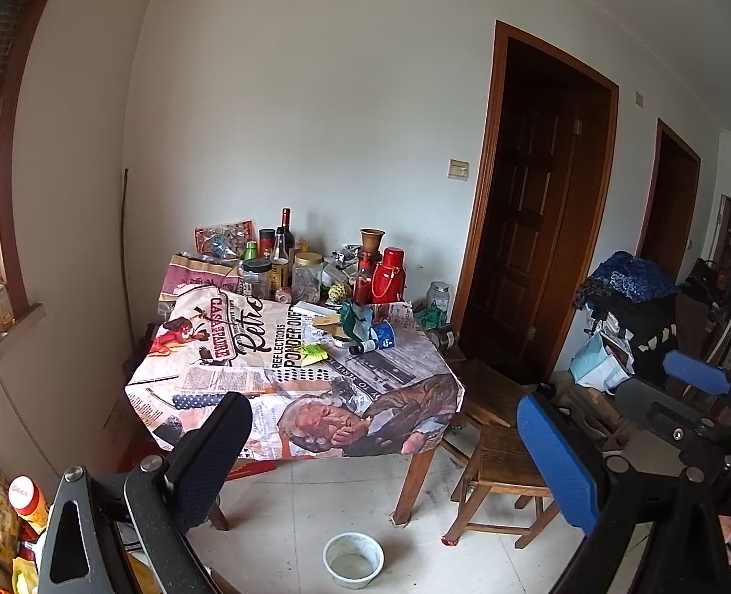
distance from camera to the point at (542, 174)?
1773 mm.
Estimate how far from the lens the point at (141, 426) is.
1158 mm.
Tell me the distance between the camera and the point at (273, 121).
1065 mm.
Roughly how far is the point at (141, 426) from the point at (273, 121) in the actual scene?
1445 mm.
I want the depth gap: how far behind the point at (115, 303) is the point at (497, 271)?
1199 mm.
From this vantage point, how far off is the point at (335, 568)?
791 mm.
